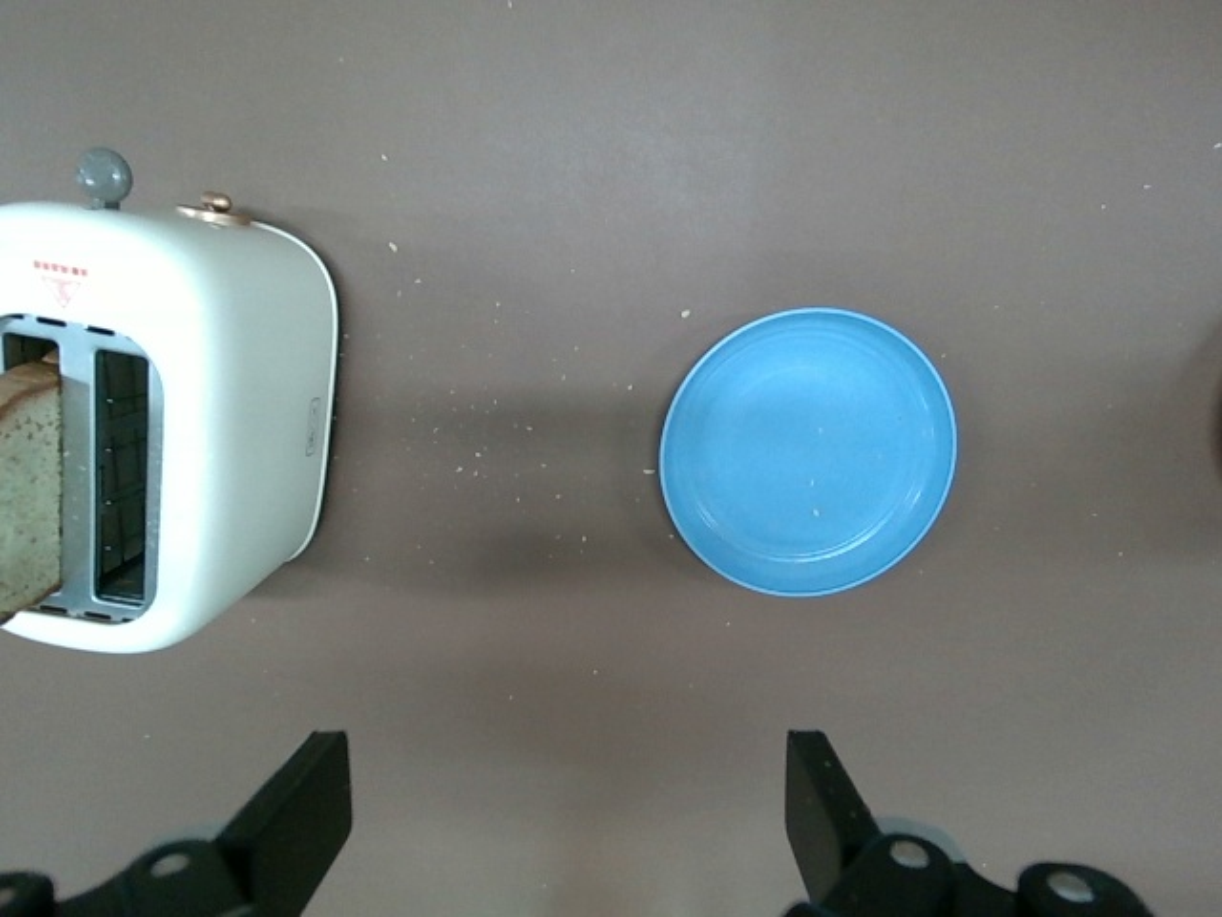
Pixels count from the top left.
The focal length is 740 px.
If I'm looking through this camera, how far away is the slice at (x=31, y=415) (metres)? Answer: 0.33 m
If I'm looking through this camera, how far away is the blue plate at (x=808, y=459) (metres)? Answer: 0.51 m
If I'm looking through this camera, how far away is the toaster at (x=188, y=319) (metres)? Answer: 0.34 m
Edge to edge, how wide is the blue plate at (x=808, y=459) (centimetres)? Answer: 20 cm
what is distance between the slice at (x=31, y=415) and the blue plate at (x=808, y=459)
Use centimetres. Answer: 44 cm
